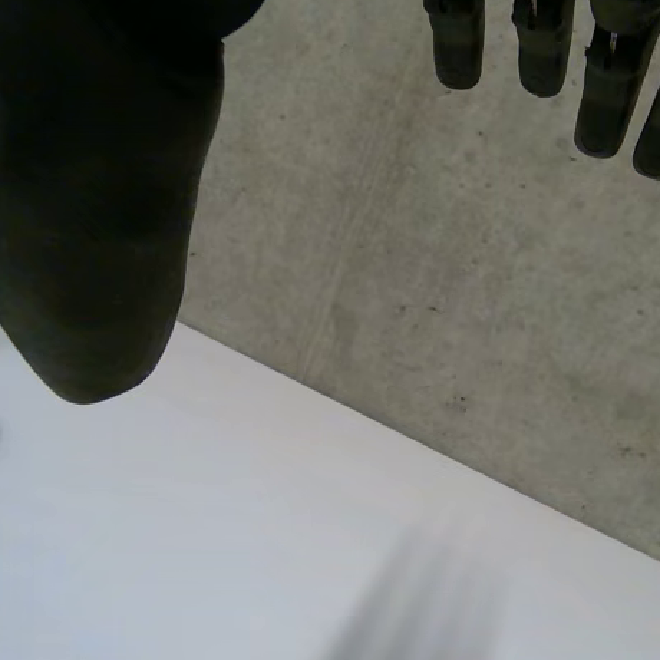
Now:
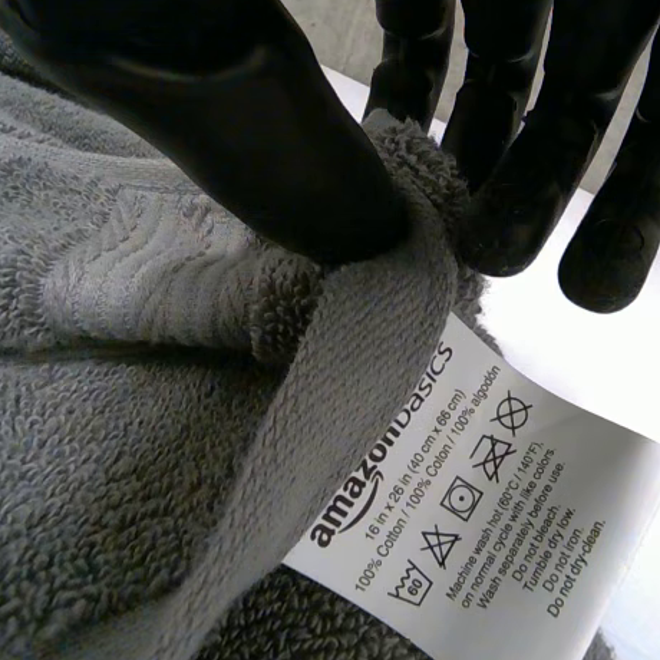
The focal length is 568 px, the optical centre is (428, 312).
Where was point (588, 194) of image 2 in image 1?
[527, 499]
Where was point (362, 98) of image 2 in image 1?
[320, 419]
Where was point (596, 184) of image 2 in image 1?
[533, 489]
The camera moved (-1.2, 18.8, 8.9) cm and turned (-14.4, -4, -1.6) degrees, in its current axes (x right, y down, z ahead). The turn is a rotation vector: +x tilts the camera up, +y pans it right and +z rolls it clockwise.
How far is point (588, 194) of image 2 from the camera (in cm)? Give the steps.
Same point in image 1: (527, 499)
Lens distortion: small
With the camera's turn undone = (527, 499) rotated by (14.4, 4, 1.6) degrees = (560, 355)
Disparity in y = 355 - 194 = 161 px
Pixels from centre = 355 - 312 = 43 px
Depth = (focal length * move down - pixels from centre * move ahead) / disparity = (568 * 18.8 - 43 * 8.9) / 161 = (10678.4 - 382.7) / 161 = 10295.7 / 161 = 63.9 cm
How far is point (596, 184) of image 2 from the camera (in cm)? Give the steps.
Same point in image 1: (533, 489)
Lens distortion: small
With the camera's turn undone = (533, 489) rotated by (14.4, 4, 1.6) degrees = (566, 346)
Disparity in y = 346 - 184 = 162 px
Pixels from centre = 346 - 312 = 34 px
Depth = (focal length * move down - pixels from centre * move ahead) / disparity = (568 * 18.8 - 34 * 8.9) / 162 = (10678.4 - 302.6) / 162 = 10375.8 / 162 = 64.0 cm
